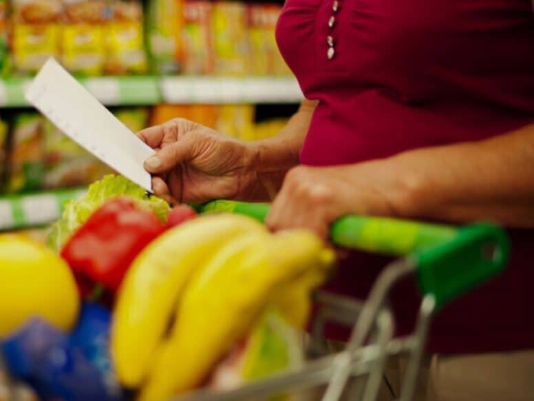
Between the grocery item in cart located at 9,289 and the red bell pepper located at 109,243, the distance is 12.8 cm.
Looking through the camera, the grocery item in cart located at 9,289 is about 104.5 cm away.
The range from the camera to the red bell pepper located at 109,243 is 113.1 cm.
